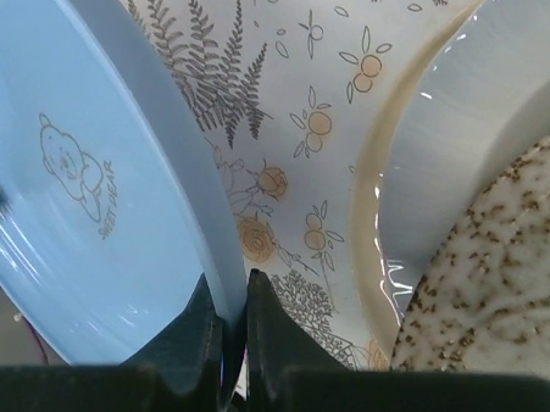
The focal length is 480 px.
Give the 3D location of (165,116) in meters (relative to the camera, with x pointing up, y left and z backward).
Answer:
(0.017, 0.021, -0.089)

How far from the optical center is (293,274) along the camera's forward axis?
0.269m

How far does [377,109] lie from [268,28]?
69 mm

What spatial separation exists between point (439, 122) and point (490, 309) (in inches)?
2.50

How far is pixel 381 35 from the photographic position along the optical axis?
208 mm

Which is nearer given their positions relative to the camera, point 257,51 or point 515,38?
point 515,38

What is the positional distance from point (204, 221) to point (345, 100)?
0.148 metres

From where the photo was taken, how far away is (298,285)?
270 millimetres

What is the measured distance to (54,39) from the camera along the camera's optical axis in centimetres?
13.2

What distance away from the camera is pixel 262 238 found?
277mm

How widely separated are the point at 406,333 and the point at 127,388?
0.146 metres

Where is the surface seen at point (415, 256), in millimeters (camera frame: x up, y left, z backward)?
(-18, -50, -174)

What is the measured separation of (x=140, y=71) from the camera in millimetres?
87

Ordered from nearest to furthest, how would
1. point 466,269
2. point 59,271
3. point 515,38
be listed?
point 515,38, point 466,269, point 59,271

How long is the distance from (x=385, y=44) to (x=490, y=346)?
12.6cm

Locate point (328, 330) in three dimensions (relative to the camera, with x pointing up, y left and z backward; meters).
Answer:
(-0.069, -0.029, -0.264)

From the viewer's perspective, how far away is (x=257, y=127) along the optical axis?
10.18 inches

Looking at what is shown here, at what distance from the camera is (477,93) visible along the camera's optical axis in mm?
152

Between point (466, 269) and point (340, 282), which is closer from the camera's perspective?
point (466, 269)

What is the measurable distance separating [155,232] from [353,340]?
0.479 ft

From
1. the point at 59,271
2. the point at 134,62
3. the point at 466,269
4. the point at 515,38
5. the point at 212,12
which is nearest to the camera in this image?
the point at 134,62

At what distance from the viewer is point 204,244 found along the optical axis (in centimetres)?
9.4
